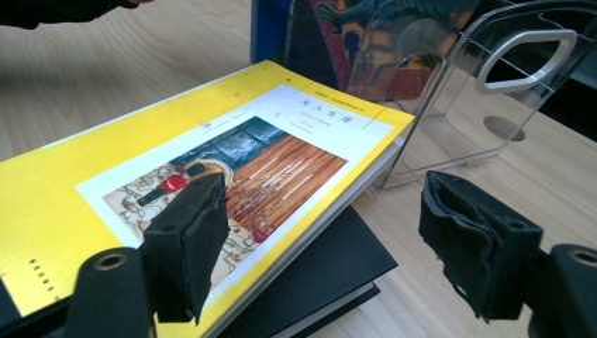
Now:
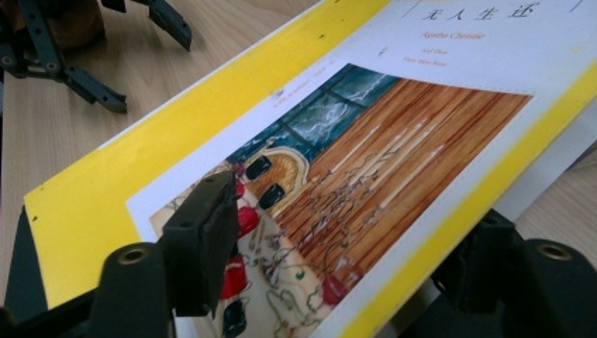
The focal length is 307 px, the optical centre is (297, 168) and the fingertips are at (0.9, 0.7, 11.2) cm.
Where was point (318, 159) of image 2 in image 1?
[239, 170]
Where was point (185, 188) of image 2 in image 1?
[134, 178]
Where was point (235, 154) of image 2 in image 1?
[177, 159]
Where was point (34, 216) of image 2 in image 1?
out of view
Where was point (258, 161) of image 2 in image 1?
[195, 165]
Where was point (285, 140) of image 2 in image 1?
[214, 154]
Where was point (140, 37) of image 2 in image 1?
[57, 78]
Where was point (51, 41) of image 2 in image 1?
out of view
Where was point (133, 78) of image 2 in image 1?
[49, 109]
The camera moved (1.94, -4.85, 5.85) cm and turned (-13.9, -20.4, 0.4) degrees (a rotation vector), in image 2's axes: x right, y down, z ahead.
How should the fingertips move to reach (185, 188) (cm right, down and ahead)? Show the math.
Match in image 1: (134, 178)
Lens distortion: small
Without the rotation = (134, 178) rotated by (13.9, 20.4, -0.4) degrees = (255, 106)
Disparity in y = 106 − 188 = -82 px
Pixels from centre = 106 − 168 = -62 px
Depth = (focal length × move down − pixels from centre × move ahead) / disparity = (307 × (-4.85) − (-62) × 5.85) / (-82) = (-1488.95 − (-362.7)) / (-82) = -1126.25 / (-82) = 13.7 cm
Right of the camera = (x − centre x) × depth / focal length = (185 − 297) × 13.7 / 307 = -5.0 cm
Down from the camera = (y − centre y) × depth / focal length = (188 − 168) × 13.7 / 307 = 0.9 cm
From the fingertips = (right, down, depth) − fingertips = (-5.0, 0.9, 13.7) − (0.9, 0.7, 11.2) = (-5.9, 0.2, 2.5) cm
Would closing now pinch that exact spot? no
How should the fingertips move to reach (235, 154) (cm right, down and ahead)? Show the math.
Match in image 1: (177, 159)
Lens distortion: small
Without the rotation = (177, 159) rotated by (13.9, 20.4, -0.4) degrees = (290, 85)
Disparity in y = 85 − 154 = -69 px
Pixels from centre = 85 − 168 = -83 px
Depth = (focal length × move down − pixels from centre × move ahead) / disparity = (307 × (-4.85) − (-83) × 5.85) / (-69) = (-1488.95 − (-485.55)) / (-69) = -1003.4 / (-69) = 14.5 cm
Right of the camera = (x − centre x) × depth / focal length = (235 − 297) × 14.5 / 307 = -2.9 cm
Down from the camera = (y − centre y) × depth / focal length = (154 − 168) × 14.5 / 307 = -0.7 cm
From the fingertips = (right, down, depth) − fingertips = (-2.9, -0.7, 14.5) − (0.9, 0.7, 11.2) = (-3.8, -1.4, 3.3) cm
Would closing now pinch that exact spot? no
